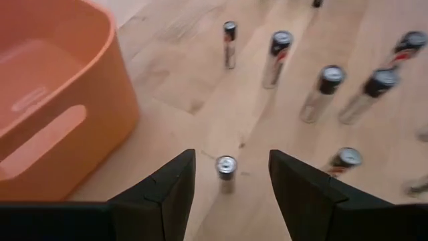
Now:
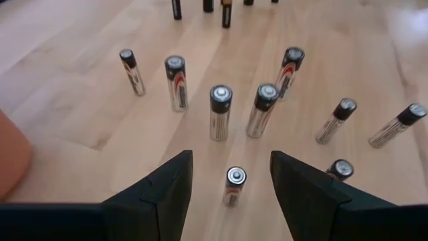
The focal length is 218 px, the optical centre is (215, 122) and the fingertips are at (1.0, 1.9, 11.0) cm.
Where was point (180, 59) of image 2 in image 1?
[288, 35]
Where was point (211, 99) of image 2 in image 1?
[320, 78]
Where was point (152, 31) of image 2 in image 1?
[239, 6]
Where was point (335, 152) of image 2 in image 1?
out of view
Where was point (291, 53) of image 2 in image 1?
[412, 37]
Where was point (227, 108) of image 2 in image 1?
[335, 89]
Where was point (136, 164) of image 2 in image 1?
[228, 132]
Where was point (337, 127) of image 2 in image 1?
out of view
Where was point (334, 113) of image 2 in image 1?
out of view
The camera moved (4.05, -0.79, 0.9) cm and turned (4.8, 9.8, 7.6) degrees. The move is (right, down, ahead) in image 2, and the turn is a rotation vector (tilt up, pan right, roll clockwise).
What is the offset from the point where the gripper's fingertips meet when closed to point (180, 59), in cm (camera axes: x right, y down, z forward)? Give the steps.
Same point in image 1: (288, 35)
Lens distortion: small
Without the rotation = (288, 35) rotated by (-4.8, -9.8, -7.6) degrees = (237, 52)
Shift in x = 237 - 180 = 57 px
Pixels from centre = 237 - 215 = 22 px
Depth = (focal length · move right - pixels from centre · move ahead) / shift = (218 · 4.05 - 22 · 0.9) / 57 = (882.9 - 19.8) / 57 = 863.1 / 57 = 15.1 cm
Right of the camera = (x - centre x) · depth / focal length = (180 - 215) · 15.1 / 218 = -2.4 cm
Down from the camera = (y - centre y) · depth / focal length = (59 - 122) · 15.1 / 218 = -4.4 cm
From the fingertips = (right, down, depth) - fingertips = (-2.4, -4.4, 15.1) - (1.0, 1.9, 11.0) = (-3.4, -6.3, 4.1) cm
Would closing now pinch that exact spot? no
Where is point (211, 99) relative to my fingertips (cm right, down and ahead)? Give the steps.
Same point in image 1: (320, 78)
Lens distortion: small
Without the rotation = (320, 78) rotated by (-4.8, -9.8, -7.6) degrees = (271, 89)
Shift in x = 271 - 211 = 60 px
Pixels from centre = 271 - 215 = 56 px
Depth = (focal length · move right - pixels from centre · move ahead) / shift = (218 · 4.05 - 56 · 0.9) / 60 = (882.9 - 50.4) / 60 = 832.5 / 60 = 13.9 cm
Right of the camera = (x - centre x) · depth / focal length = (211 - 215) · 13.9 / 218 = -0.3 cm
Down from the camera = (y - centre y) · depth / focal length = (99 - 122) · 13.9 / 218 = -1.5 cm
From the fingertips = (right, down, depth) - fingertips = (-0.3, -1.5, 13.9) - (1.0, 1.9, 11.0) = (-1.3, -3.4, 2.9) cm
Would closing now pinch that exact spot? no
